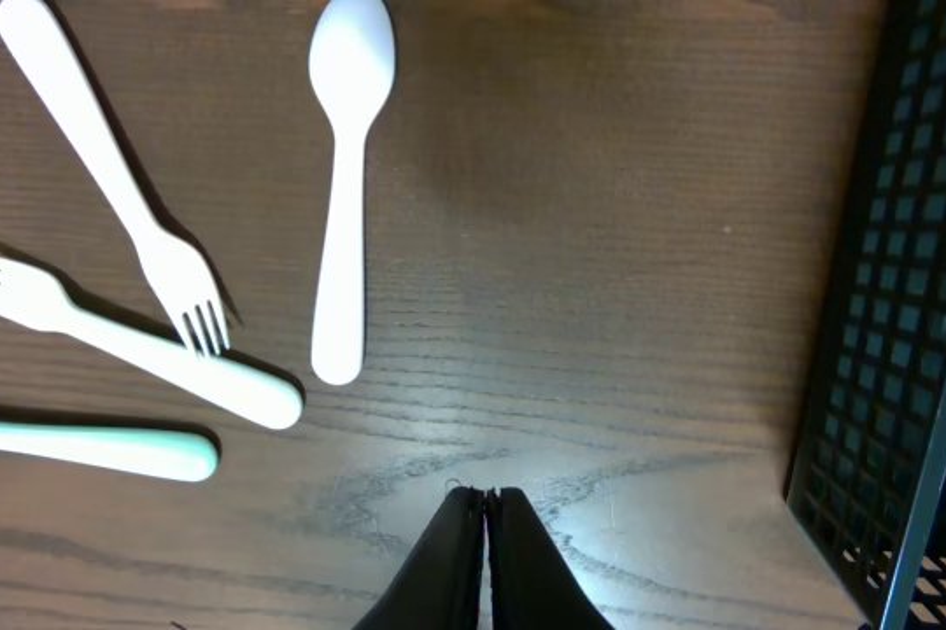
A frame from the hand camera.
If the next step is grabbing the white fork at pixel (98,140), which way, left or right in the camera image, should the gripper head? left
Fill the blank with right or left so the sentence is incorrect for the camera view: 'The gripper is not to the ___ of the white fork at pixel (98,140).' right
